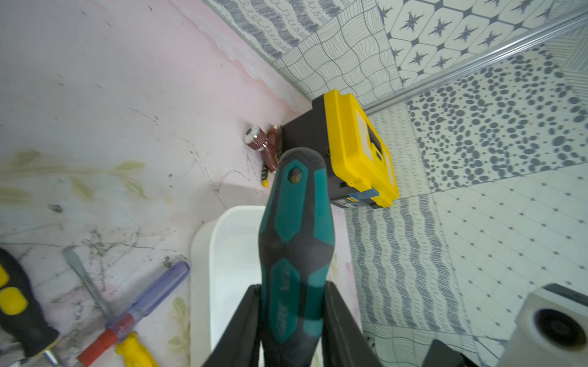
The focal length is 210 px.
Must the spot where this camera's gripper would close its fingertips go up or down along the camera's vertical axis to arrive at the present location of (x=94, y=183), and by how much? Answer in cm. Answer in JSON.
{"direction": "up", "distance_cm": 4.5}

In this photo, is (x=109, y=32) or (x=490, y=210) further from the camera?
(x=490, y=210)

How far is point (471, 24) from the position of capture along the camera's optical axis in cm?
53.3

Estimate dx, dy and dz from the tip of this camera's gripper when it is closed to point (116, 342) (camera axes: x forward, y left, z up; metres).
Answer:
(0.094, 0.160, -0.091)

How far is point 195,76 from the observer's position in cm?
34.0

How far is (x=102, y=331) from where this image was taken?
0.190m

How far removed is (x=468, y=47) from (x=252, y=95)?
0.647 meters

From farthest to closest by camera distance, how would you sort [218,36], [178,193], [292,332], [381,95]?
[381,95], [218,36], [178,193], [292,332]

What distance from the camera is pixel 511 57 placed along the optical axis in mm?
595

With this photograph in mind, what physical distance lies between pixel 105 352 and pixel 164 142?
21.3 centimetres

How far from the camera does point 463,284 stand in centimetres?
56.1

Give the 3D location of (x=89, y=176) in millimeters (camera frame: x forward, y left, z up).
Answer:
(207, 201, 2)

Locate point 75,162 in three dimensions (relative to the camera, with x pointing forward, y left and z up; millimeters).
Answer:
(201, 209, 14)

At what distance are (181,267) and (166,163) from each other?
12.4 centimetres

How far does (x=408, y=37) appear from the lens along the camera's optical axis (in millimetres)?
552

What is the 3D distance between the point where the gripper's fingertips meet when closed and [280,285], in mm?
26

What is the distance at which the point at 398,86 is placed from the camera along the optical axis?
72.6 cm

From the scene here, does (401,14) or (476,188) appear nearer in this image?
(401,14)

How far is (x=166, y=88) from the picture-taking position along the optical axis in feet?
0.967

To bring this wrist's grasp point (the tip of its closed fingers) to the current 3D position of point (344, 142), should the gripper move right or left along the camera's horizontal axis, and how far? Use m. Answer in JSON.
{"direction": "right", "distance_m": 0.101}

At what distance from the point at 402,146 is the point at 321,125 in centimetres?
46.5

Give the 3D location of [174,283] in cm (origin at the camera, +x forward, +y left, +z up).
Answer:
(23.3, 13.0, -11.1)

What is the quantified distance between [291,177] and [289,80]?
0.637 m

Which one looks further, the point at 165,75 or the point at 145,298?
the point at 165,75

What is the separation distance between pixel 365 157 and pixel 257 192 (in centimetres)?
21.7

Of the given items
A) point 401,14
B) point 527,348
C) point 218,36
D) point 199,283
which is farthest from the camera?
point 401,14

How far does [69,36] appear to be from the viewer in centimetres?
21.9
